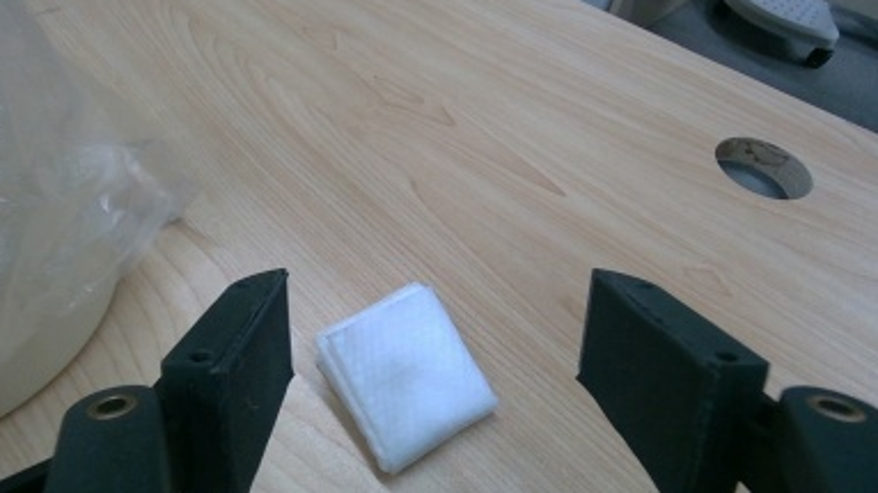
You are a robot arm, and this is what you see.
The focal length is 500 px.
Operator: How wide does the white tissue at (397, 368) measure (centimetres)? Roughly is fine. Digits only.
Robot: 4
